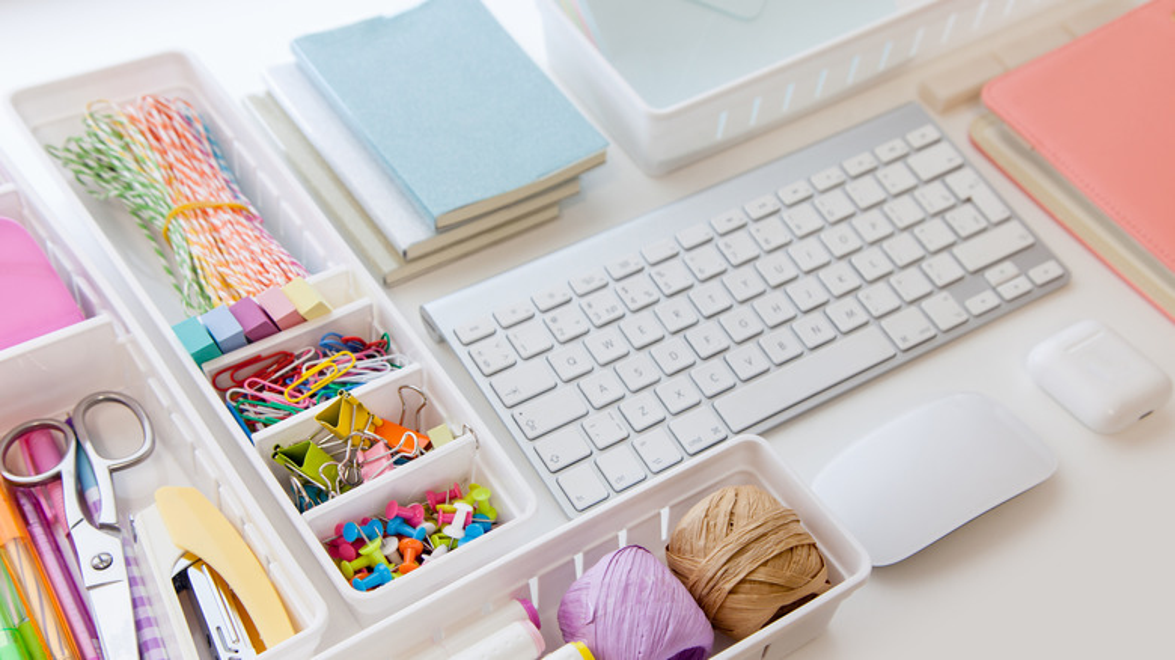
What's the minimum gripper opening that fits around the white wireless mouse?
52 mm
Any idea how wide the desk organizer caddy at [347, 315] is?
92 mm
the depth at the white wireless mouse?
719 mm
